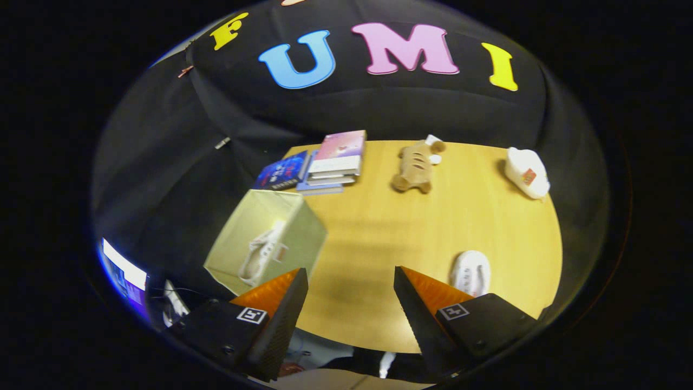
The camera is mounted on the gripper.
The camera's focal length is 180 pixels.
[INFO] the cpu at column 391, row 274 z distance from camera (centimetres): No cpu in this image.
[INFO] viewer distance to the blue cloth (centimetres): Not in frame.
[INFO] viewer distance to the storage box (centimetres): 39
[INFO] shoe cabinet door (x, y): Not found.
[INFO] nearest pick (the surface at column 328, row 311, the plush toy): surface at column 328, row 311
